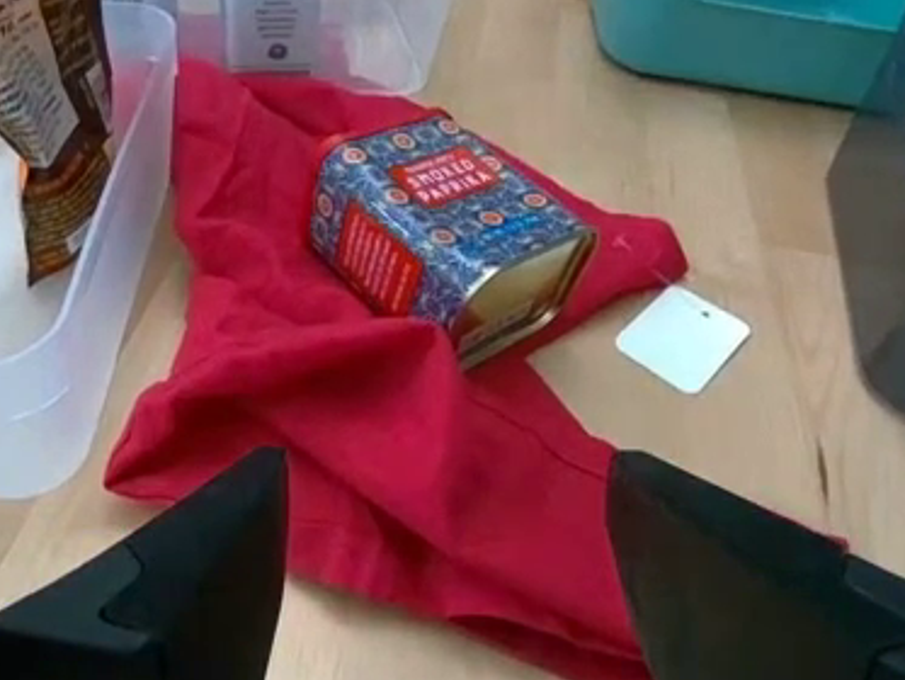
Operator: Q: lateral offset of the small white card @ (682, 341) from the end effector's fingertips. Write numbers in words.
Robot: right by eleven centimetres
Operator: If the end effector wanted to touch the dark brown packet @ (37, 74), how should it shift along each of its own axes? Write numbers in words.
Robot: left by eleven centimetres, up by five centimetres, forward by seventeen centimetres
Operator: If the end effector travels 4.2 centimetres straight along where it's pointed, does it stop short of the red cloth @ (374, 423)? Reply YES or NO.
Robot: YES
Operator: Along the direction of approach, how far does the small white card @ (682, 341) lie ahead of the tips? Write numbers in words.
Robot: eighteen centimetres
